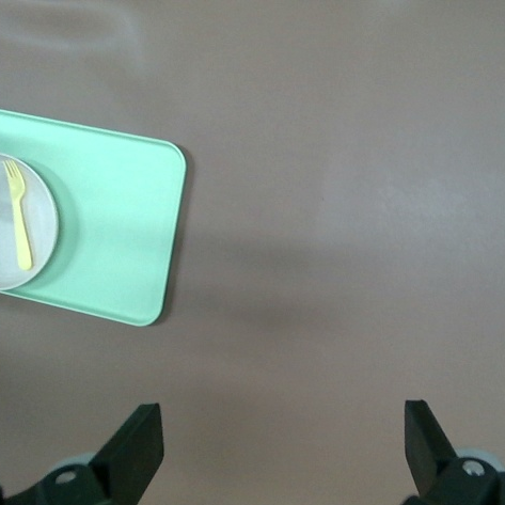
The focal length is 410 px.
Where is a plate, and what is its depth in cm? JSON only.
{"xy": [36, 230], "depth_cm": 59.9}
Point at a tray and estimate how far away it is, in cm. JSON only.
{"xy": [107, 236], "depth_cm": 60.1}
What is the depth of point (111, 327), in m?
0.614
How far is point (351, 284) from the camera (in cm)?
56.6
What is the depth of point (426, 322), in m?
0.558
